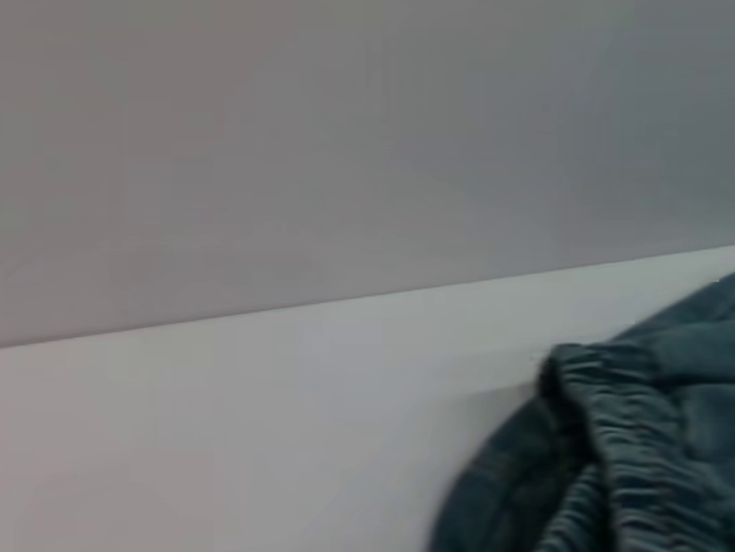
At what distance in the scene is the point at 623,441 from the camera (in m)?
0.296

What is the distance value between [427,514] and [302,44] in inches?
7.58

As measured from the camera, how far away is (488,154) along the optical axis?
15.00 inches

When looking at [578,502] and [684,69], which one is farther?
[684,69]

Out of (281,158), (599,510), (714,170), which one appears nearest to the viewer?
(599,510)

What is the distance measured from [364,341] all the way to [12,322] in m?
0.161

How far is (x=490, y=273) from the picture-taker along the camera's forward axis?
434 millimetres

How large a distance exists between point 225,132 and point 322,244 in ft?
0.259

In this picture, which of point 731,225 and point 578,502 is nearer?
point 578,502

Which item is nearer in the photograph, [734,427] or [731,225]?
[734,427]

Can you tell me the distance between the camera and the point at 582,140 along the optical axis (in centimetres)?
39.3

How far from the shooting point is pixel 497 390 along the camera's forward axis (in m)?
0.373

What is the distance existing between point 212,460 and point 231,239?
0.330 feet

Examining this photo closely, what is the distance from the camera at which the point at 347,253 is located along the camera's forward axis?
39.6 cm

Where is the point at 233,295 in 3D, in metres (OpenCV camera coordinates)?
(-0.065, 0.010, 0.394)

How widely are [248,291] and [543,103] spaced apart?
16.7 cm

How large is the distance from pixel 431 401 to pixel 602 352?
0.261ft

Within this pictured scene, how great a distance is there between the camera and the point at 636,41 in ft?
1.196

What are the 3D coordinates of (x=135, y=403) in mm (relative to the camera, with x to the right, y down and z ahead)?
(-101, 56, 353)

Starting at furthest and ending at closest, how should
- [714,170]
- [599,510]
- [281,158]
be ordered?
1. [714,170]
2. [281,158]
3. [599,510]

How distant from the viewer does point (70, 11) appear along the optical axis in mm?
284

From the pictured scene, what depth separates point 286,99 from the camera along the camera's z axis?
0.331m

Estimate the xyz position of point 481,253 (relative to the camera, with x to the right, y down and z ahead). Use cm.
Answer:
(6.0, -1.2, 42.3)
